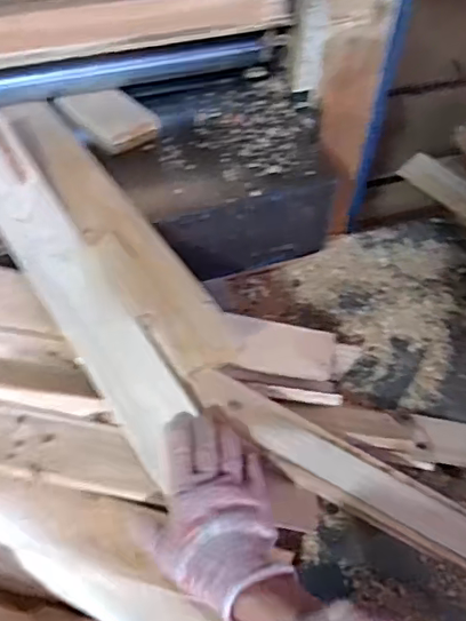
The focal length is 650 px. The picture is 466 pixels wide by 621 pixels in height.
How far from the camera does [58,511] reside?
60.6 cm

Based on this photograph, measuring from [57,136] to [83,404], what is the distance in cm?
34.4

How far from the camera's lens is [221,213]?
763 millimetres

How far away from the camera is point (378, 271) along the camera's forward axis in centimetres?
102.4

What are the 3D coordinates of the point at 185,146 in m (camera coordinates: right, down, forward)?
(-0.059, -0.202, 0.804)

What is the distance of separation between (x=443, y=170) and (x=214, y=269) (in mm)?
497

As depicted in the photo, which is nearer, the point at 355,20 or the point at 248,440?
the point at 248,440

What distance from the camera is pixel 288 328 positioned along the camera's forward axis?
2.630ft

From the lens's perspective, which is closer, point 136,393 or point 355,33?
point 136,393

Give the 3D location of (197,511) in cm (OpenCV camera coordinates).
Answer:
(-2.9, 16.5, 52.5)

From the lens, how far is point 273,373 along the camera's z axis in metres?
0.749

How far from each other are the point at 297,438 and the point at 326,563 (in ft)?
0.570

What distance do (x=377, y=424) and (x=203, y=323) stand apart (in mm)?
299

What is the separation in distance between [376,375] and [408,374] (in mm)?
46

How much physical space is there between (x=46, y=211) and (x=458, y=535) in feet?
1.793

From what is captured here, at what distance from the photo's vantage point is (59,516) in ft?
1.987

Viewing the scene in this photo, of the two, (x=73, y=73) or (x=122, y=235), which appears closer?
(x=122, y=235)

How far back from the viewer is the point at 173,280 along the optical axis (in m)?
0.650

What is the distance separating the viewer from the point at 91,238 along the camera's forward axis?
2.204 ft

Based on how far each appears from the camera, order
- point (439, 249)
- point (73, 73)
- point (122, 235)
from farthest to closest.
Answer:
point (439, 249) → point (73, 73) → point (122, 235)

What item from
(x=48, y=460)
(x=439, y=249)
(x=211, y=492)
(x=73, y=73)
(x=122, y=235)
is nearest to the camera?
(x=211, y=492)

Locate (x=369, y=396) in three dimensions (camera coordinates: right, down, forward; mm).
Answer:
(186, 117, 886)

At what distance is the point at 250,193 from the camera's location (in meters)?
0.748
